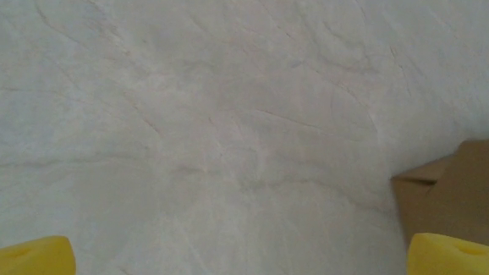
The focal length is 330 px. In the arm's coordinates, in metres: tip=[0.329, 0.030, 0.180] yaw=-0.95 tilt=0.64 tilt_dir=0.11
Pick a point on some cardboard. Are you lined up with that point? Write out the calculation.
Cardboard: pixel (457, 195)
Spot straight below the gripper: (163, 196)
Offset right in the image ≈ 0.204 m
Offset up in the image ≈ -0.003 m
Image right, in the arm's axes = (cos(yaw), sin(yaw)) = (cos(-0.95), sin(-0.95)) = (0.582, -0.813)
Image up, in the arm's axes = (-sin(yaw), cos(yaw)) = (0.813, 0.582)
Move = offset right × image right + offset up × image up = 0.204 × (0.582, -0.813) + (-0.003) × (0.813, 0.582) = (0.116, -0.168) m
New position = tip + move = (0.329, 0.030) + (0.116, -0.168) = (0.445, -0.138) m
Length of the move = √(0.116² + (-0.168)²) = 0.204 m
Lined up (within 0.02 m)? 0.204 ≥ 0.02, so no
